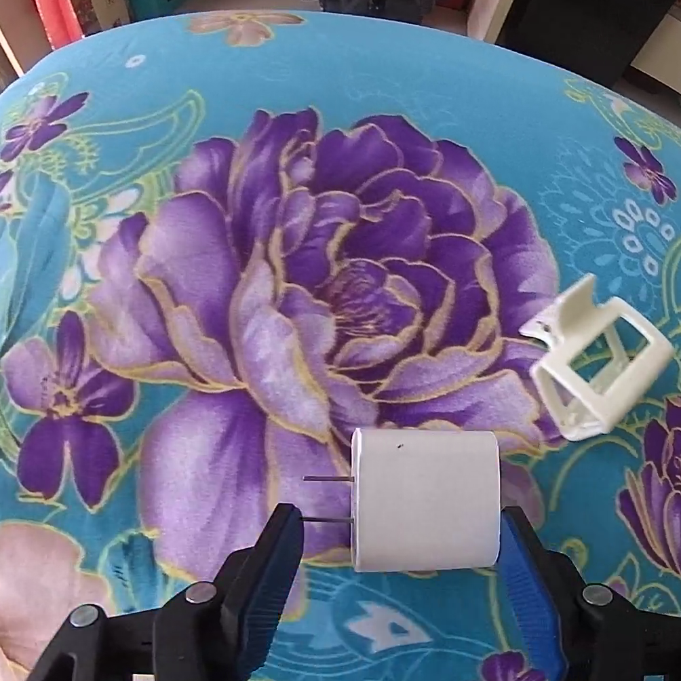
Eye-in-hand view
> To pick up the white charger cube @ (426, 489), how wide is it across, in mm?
~41 mm
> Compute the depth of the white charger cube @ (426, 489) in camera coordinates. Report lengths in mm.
~110 mm
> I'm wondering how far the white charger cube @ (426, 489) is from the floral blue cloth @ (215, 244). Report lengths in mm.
~119 mm
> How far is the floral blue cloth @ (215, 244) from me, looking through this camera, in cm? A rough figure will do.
~14 cm
